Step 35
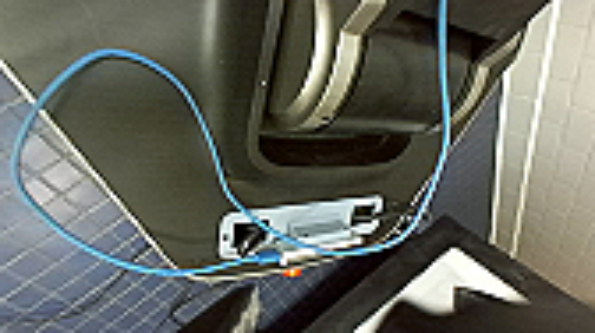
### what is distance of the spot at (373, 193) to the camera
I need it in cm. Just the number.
41.2

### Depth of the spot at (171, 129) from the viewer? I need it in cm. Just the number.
25.3

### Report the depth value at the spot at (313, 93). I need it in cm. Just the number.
21.8

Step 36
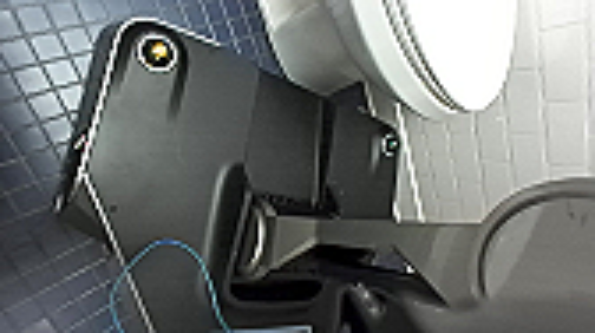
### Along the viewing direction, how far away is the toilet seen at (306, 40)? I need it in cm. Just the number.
78.2

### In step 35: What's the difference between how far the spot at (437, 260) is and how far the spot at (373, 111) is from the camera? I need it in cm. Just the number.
63.1

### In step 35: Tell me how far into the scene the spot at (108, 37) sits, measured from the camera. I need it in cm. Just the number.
21.1

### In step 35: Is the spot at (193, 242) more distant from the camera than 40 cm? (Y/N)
N.

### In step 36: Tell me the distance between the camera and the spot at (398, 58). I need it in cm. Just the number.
54.8

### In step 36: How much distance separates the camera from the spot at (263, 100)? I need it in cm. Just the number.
61.8

